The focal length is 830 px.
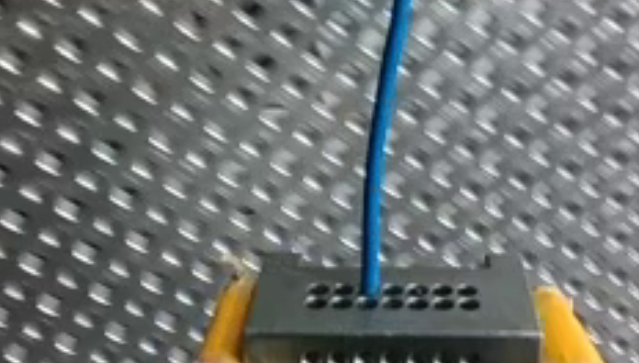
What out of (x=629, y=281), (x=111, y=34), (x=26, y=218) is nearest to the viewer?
(x=111, y=34)

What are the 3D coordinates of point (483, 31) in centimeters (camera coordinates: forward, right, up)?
(29.8, 5.9, 5.5)

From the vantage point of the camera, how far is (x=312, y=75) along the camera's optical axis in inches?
11.81

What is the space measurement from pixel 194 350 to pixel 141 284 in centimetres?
3.9

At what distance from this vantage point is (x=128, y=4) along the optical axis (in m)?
0.283

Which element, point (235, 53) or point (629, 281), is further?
point (629, 281)

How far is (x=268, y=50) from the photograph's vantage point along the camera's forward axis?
0.967 ft

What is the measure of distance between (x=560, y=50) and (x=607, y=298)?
0.402 ft

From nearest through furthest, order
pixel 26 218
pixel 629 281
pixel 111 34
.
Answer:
pixel 111 34, pixel 26 218, pixel 629 281

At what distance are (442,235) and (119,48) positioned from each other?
0.473 ft

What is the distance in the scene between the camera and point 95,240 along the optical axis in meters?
0.324

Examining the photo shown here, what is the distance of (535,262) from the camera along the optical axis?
1.144ft

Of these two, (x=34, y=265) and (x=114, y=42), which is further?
(x=34, y=265)

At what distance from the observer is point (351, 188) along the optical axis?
1.061 feet

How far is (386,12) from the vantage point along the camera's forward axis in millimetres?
291

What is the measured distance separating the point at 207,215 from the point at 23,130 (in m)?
0.072

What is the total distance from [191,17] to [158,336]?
0.448 ft

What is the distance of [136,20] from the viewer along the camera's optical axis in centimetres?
28.6

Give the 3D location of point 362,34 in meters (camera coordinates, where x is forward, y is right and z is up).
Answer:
(0.295, 0.015, 0.052)

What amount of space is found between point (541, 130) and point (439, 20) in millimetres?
63

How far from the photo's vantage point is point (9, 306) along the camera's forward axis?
1.095 feet

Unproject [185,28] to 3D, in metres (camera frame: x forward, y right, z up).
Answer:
(0.289, -0.045, 0.052)

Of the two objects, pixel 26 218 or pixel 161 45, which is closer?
pixel 161 45
